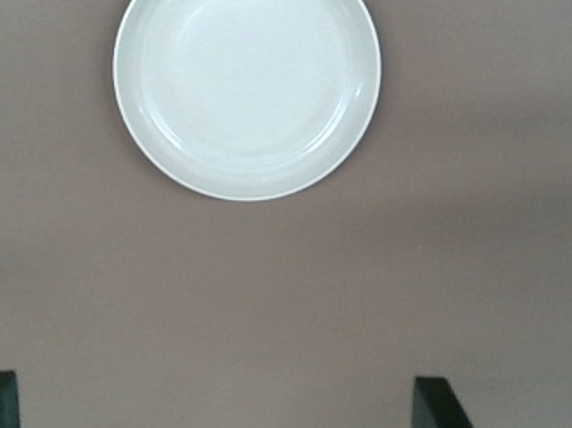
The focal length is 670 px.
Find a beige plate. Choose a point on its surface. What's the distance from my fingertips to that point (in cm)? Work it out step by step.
Where the fingertips would meet: at (221, 390), depth ≈ 16.4 cm
Beige plate: at (246, 68), depth ≈ 51.7 cm
Forward = object depth − fingertip depth = 51.7 − 16.4 = 35.3 cm
Right of the fingertips ≈ -0.4 cm
Down from the fingertips ≈ -12.1 cm
Distance = √(forward² + right² + down²) = √(35.3² + (-0.4)² + (-12.1)²) = 37.3 cm
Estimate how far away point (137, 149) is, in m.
0.53
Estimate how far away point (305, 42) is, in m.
0.51
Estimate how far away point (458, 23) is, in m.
0.52
